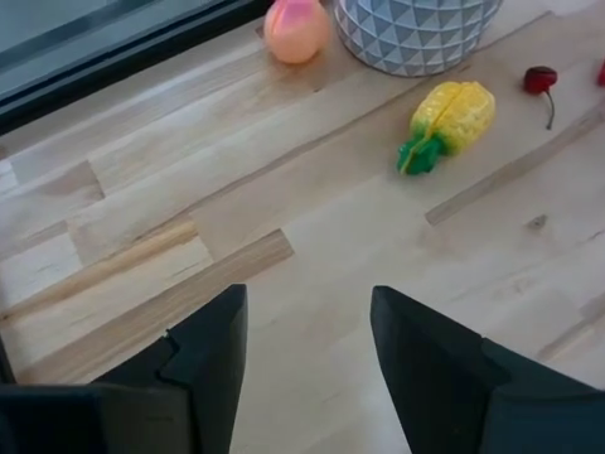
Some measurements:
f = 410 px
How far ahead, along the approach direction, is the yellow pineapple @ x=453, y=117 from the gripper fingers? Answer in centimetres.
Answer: 19.4 cm
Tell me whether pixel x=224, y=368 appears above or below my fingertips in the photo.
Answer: Below
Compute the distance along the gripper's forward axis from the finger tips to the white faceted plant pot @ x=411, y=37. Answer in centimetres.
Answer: 23.3 cm
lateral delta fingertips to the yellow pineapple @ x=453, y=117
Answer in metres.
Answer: 0.113 m right
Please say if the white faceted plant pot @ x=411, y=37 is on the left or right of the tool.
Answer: Right
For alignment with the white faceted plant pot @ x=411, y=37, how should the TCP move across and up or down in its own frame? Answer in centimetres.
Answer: 9.1 cm right, 8.7 cm up
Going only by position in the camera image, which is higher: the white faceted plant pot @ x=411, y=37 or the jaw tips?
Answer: The white faceted plant pot @ x=411, y=37
